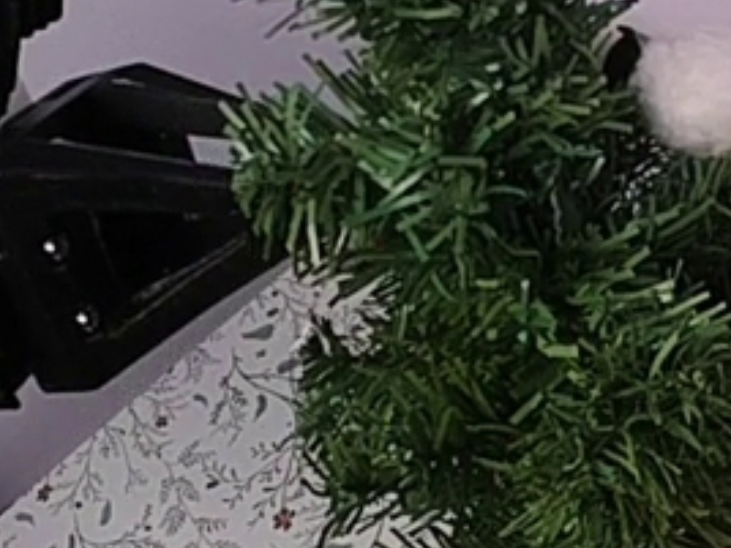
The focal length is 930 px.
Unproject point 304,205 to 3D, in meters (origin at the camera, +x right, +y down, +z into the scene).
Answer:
(-0.013, -0.014, 0.198)

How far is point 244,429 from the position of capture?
72.0 cm

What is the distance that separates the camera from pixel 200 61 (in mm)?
814

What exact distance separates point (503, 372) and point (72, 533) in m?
0.59

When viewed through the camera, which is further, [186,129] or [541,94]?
[186,129]

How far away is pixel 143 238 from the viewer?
0.24 m

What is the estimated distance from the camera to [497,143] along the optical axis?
0.19m

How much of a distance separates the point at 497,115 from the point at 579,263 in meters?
0.04

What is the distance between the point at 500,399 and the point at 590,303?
0.04 m

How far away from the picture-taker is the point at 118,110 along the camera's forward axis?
263 mm

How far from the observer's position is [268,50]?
852 mm

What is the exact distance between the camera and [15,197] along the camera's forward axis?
21.5cm

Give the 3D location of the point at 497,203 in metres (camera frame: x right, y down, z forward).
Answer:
(0.028, -0.015, 0.196)

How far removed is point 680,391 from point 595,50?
7.9 cm

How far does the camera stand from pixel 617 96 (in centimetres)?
21.0

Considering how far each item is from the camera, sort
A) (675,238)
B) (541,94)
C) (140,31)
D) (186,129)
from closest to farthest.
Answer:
(541,94) < (675,238) < (186,129) < (140,31)

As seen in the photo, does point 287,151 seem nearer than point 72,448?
Yes

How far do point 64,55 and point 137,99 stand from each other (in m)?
0.53

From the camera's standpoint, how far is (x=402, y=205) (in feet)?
0.62

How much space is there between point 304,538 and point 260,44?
45.8 centimetres

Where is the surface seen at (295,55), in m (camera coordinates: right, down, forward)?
(-0.066, -0.208, 0.871)

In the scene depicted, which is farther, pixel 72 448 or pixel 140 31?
pixel 72 448

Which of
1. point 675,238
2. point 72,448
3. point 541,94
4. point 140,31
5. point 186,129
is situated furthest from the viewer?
point 72,448
